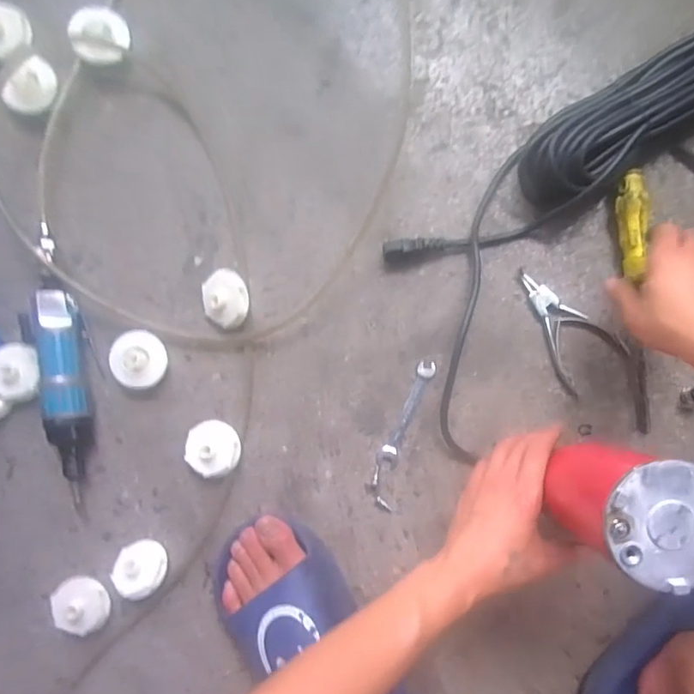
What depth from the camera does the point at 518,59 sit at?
562 mm

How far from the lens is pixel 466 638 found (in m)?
0.476

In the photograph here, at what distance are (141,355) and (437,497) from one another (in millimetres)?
333

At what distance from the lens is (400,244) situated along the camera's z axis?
52.7 centimetres

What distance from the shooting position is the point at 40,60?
0.609 meters

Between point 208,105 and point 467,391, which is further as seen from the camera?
point 208,105

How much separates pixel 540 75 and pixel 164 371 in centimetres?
50.3

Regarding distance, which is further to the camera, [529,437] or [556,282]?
[556,282]

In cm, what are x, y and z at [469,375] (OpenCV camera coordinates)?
(13.2, 3.2, 52.0)

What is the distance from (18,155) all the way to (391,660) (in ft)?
1.975

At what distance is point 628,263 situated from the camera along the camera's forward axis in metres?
0.498

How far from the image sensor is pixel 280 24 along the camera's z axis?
599 millimetres

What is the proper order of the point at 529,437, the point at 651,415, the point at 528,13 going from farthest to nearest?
the point at 528,13 > the point at 651,415 > the point at 529,437

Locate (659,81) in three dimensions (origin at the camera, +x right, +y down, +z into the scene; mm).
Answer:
(303, -253, 485)

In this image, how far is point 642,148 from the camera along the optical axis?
1.602 ft

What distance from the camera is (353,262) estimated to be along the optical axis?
55.1 cm

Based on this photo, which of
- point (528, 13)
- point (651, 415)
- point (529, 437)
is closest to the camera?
point (529, 437)

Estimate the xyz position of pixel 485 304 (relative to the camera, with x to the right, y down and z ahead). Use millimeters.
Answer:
(149, -43, 526)

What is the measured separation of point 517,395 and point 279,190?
33.0cm

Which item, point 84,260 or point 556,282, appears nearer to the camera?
point 556,282

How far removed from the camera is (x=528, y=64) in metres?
0.559

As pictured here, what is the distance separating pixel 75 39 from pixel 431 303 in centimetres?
43.5

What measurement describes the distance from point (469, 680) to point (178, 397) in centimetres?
42.4
